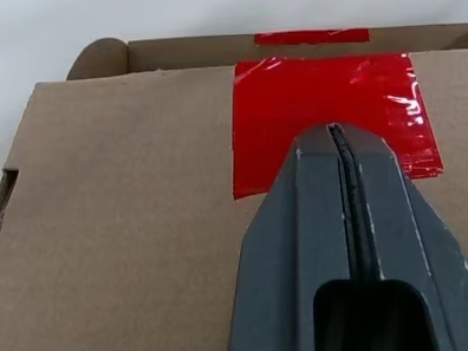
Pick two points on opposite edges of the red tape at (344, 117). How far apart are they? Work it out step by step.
True span ~ 4.8 cm
Opposite edges: (232, 130), (426, 109)
Span in the image = sqrt((426 - 232)**2 + (130 - 109)**2) = 195 px
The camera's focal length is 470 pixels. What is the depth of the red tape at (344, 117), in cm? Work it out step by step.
Distance = focal length * true span / span in the image = 470 * 4.8 / 195 = 11.6 cm
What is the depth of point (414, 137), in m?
0.111
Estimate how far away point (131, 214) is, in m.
0.098
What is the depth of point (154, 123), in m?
0.113
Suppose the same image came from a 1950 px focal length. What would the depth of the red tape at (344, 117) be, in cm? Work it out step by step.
Distance = focal length * true span / span in the image = 1950 * 4.8 / 195 = 48.0 cm
